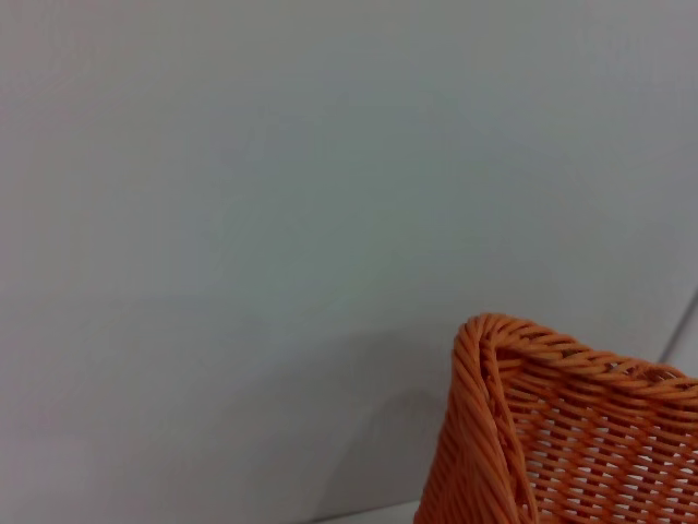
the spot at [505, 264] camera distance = 0.316 m
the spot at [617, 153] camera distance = 0.291 m
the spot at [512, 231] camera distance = 0.303 m
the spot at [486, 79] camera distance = 0.241 m
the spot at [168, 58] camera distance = 0.196 m
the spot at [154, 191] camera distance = 0.223 m
